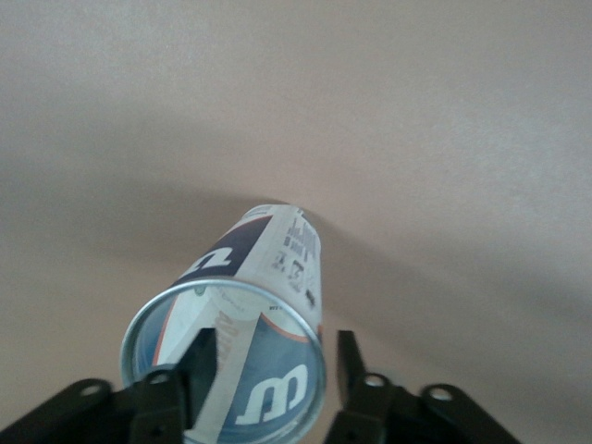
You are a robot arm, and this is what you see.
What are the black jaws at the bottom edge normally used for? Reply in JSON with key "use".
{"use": "gripping and holding objects"}
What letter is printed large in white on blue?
A large white lowercase letter m is printed on the blue area.
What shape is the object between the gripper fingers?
It is a cylinder with a round, rimmed end.
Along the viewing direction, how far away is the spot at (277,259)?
17.4 cm.
